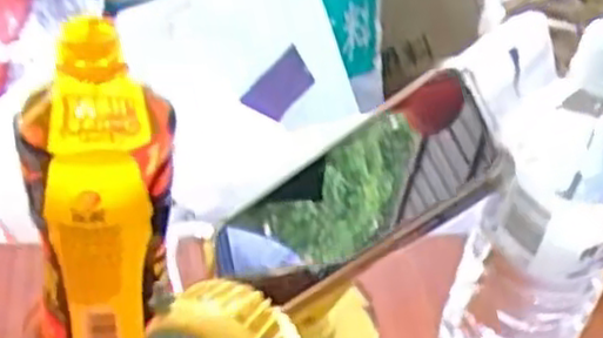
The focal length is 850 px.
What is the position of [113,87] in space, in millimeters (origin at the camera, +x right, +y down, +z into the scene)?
(-88, -38, 398)

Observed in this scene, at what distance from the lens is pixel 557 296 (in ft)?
1.358

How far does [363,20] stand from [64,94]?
2.261 feet

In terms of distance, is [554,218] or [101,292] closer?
[554,218]

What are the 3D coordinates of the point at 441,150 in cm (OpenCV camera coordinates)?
(7.0, -0.9, 42.4)

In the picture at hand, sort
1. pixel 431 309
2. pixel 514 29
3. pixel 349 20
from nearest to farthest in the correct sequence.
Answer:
pixel 431 309, pixel 514 29, pixel 349 20

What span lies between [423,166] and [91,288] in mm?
175

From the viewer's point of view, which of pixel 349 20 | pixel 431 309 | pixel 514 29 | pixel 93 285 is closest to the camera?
pixel 93 285

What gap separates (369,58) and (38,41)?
0.407 metres

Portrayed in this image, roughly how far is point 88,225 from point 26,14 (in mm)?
709

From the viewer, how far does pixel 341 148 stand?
1.406 feet

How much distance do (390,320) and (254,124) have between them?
15.38 inches

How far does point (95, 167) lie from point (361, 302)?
201 mm

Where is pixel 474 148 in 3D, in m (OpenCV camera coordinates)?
(0.086, -0.010, 0.424)

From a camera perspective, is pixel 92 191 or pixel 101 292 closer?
pixel 92 191

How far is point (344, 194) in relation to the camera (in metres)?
0.452

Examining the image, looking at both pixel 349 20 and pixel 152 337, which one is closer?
pixel 152 337

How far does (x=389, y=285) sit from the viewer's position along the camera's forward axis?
53.8 centimetres

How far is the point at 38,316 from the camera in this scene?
0.472 m

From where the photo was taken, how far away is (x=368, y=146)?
423 mm

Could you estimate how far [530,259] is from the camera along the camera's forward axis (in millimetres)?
386

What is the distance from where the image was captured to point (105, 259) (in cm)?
39.4

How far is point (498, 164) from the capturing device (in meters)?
0.370
